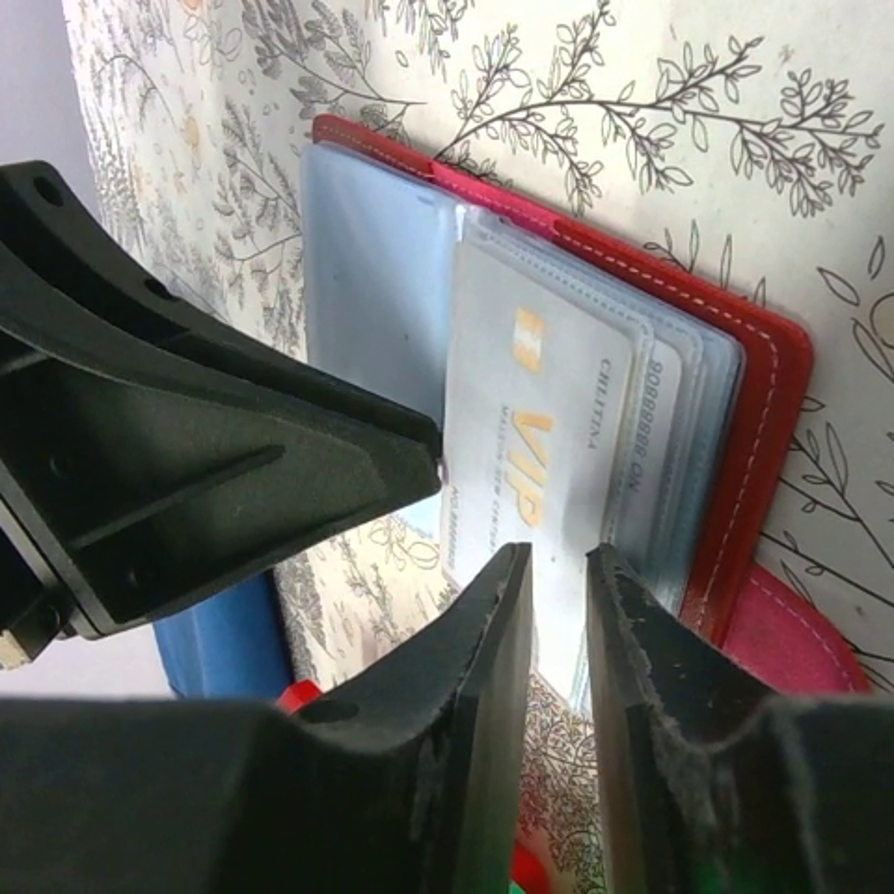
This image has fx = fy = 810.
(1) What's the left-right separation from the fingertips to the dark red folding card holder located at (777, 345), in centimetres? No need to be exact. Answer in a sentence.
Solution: Centering the tool tip on the dark red folding card holder located at (777, 345) calls for a sideways translation of 3 centimetres right.
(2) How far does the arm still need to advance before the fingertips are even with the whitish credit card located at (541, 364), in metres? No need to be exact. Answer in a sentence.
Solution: Only counting the approach direction, the whitish credit card located at (541, 364) is forward of the fingertip plane by 0.03 metres.
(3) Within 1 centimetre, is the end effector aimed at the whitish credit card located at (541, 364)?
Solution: nope
